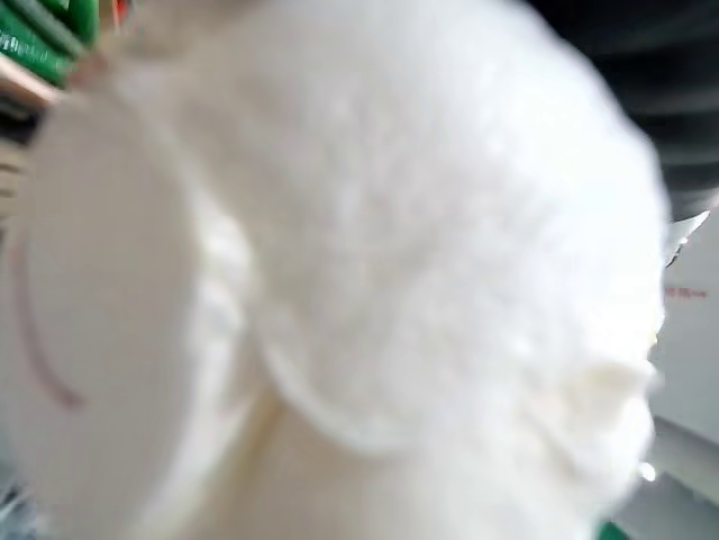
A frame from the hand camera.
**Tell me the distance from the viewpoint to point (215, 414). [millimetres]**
Roughly 83 millimetres.

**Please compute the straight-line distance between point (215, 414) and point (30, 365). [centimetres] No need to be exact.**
My estimate is 6 centimetres.

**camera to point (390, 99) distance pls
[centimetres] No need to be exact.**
I'd say 9 centimetres.

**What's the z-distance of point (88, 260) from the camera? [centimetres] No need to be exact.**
Roughly 9 centimetres.

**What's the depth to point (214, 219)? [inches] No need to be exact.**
3 inches, roughly.

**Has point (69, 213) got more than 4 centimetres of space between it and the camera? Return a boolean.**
True

